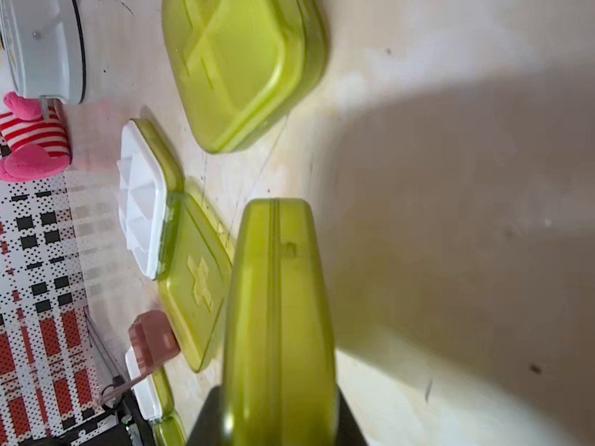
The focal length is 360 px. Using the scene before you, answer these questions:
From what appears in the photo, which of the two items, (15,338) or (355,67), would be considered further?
(15,338)

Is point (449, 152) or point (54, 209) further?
point (54, 209)

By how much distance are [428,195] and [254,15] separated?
0.07 metres

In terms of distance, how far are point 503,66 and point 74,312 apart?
75.6cm

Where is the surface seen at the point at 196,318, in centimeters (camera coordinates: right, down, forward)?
(-6.8, 5.9, 23.9)

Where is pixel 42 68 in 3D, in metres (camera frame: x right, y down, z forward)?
(-0.240, -0.135, 0.318)

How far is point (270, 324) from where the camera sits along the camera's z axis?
72mm

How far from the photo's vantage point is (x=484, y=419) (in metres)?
0.10

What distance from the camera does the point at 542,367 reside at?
3.52 inches

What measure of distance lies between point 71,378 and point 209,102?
0.73 meters

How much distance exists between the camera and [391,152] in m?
0.10

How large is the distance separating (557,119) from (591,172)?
0.01 m

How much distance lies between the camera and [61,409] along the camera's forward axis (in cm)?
66.2

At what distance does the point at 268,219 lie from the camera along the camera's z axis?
0.09 meters

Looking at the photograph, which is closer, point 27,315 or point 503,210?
point 503,210

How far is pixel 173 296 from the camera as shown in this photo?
260 millimetres

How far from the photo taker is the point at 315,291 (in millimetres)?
79

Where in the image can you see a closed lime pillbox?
(278, 317)
